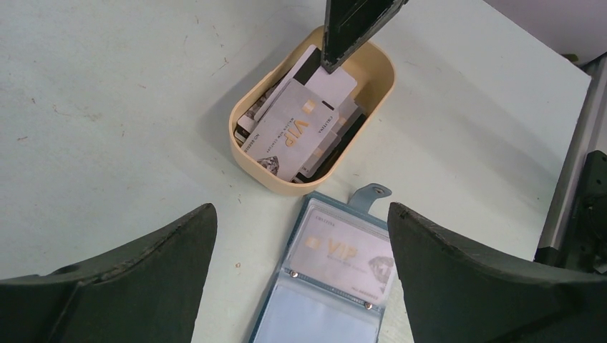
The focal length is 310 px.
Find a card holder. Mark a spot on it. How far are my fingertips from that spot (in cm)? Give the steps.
Where the fingertips would meet: at (301, 209), depth ≈ 14.9 cm
Card holder: at (333, 276), depth ≈ 26.2 cm
Forward = object depth − fingertip depth = 26.2 − 14.9 = 11.3 cm
Right of the fingertips ≈ 2.6 cm
Down from the fingertips ≈ 7.2 cm
Distance = √(forward² + right² + down²) = √(11.3² + 2.6² + 7.2²) = 13.6 cm
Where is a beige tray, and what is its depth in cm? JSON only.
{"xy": [369, 67], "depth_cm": 34.0}
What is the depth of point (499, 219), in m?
0.337
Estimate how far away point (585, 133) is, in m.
0.411
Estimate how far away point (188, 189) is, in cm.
27.4
